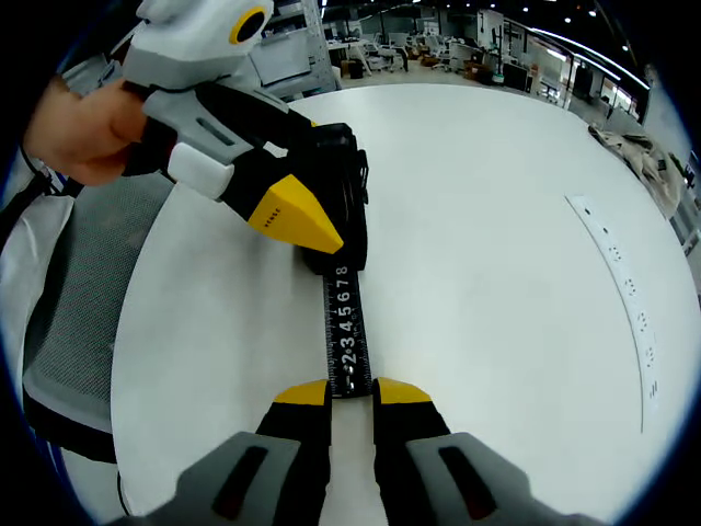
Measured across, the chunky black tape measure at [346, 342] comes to 2.2 cm.
